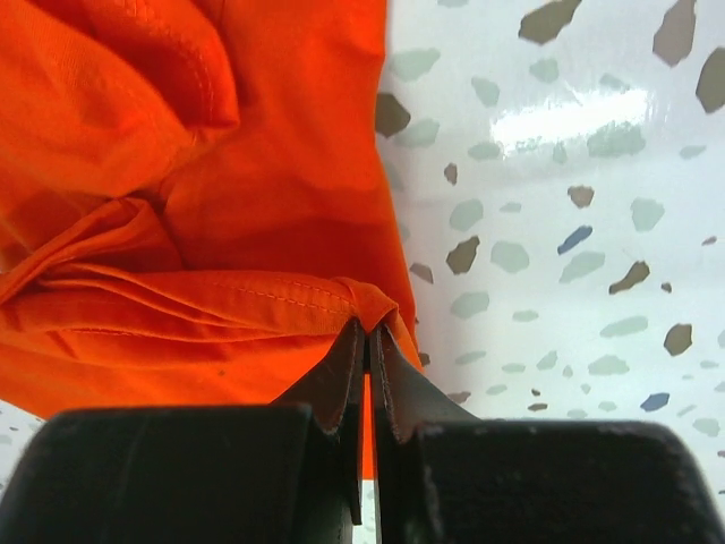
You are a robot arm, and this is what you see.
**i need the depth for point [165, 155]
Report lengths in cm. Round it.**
16 cm

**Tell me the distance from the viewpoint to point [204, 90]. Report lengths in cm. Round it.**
15 cm

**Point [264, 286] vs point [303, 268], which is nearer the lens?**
Point [264, 286]

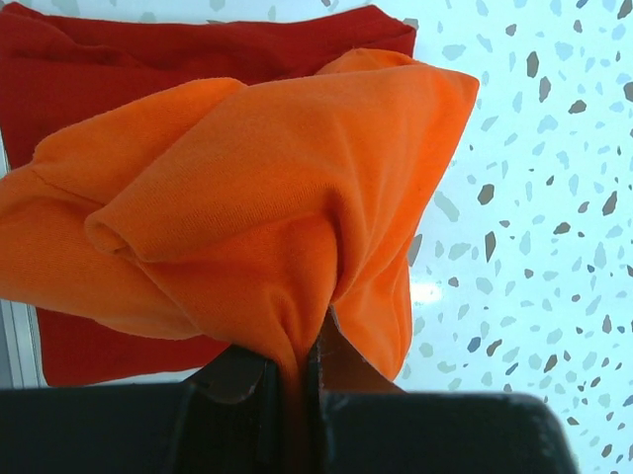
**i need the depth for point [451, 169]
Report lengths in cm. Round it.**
31 cm

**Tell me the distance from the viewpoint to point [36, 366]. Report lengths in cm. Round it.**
25 cm

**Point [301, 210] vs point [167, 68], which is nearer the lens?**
Point [301, 210]

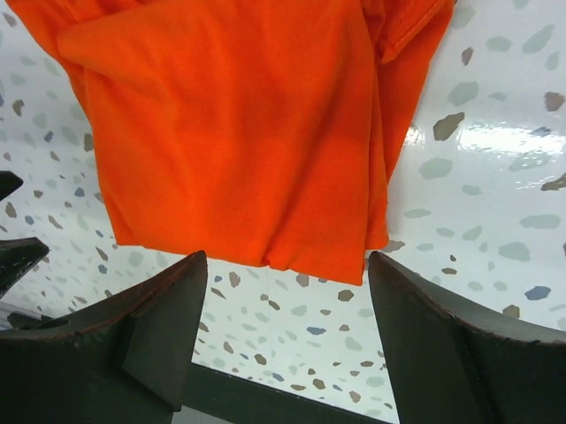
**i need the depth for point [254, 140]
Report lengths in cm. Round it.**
20 cm

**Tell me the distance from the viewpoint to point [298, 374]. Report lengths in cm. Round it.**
39 cm

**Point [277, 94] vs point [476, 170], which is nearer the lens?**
Point [277, 94]

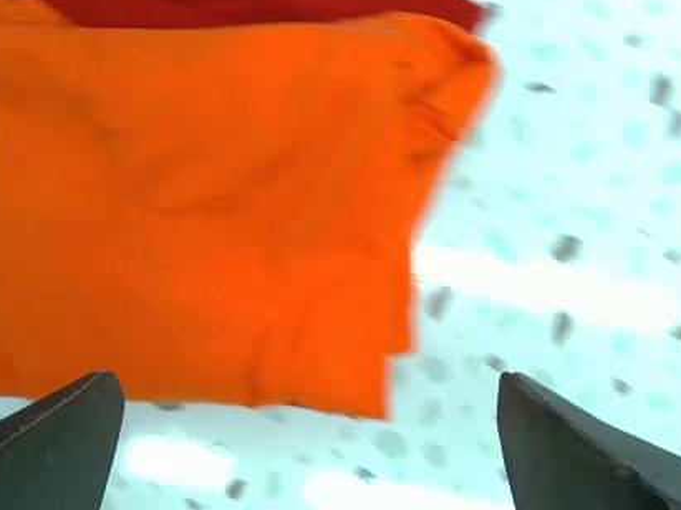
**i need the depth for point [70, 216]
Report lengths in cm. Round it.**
30 cm

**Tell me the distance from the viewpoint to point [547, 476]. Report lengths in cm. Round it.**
11 cm

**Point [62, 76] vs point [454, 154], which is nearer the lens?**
Point [62, 76]

